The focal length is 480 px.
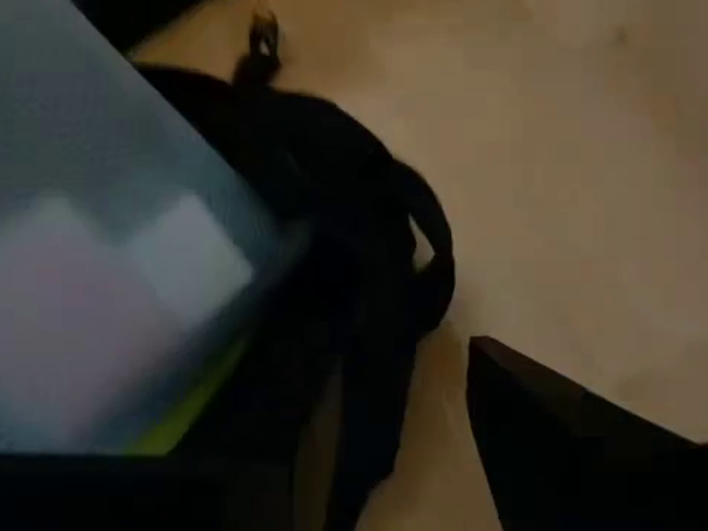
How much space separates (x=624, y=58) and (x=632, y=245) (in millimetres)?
108

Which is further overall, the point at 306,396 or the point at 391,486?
the point at 391,486

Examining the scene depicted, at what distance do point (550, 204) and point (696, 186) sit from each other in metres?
0.060

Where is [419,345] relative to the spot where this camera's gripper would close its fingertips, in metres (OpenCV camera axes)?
(0.021, 0.017, 0.112)

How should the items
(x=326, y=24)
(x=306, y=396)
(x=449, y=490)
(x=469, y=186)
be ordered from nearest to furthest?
(x=306, y=396) → (x=449, y=490) → (x=469, y=186) → (x=326, y=24)

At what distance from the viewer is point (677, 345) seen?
7.41 inches

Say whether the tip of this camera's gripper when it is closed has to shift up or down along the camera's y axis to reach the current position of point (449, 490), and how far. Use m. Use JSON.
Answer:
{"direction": "down", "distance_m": 0.071}

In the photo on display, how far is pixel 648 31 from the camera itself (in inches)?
9.83

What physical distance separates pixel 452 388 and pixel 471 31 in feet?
0.701

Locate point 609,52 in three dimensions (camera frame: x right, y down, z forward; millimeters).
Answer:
(135, -112, 252)

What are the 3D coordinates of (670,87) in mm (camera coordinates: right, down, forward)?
(154, -87, 233)

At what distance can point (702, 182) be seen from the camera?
0.210 meters

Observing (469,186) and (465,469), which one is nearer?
(465,469)

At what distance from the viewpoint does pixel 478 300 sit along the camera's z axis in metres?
0.221

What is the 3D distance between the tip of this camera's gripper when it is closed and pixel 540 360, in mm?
118

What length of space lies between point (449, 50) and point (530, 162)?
9.7 cm

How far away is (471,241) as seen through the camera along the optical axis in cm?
23.4

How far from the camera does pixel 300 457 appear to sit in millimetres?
62

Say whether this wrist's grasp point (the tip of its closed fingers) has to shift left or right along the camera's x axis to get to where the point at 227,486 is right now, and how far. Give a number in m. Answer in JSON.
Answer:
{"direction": "left", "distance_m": 0.019}

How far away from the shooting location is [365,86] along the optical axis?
0.984 feet

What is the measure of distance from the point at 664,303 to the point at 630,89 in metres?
0.113

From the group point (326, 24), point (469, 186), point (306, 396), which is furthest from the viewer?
point (326, 24)

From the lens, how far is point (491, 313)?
0.217 m

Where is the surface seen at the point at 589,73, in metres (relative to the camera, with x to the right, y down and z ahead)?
(0.123, -0.101, 0.251)

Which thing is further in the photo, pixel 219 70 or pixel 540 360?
pixel 219 70

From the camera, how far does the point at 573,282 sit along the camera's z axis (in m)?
0.211

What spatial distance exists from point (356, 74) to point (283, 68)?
59 millimetres
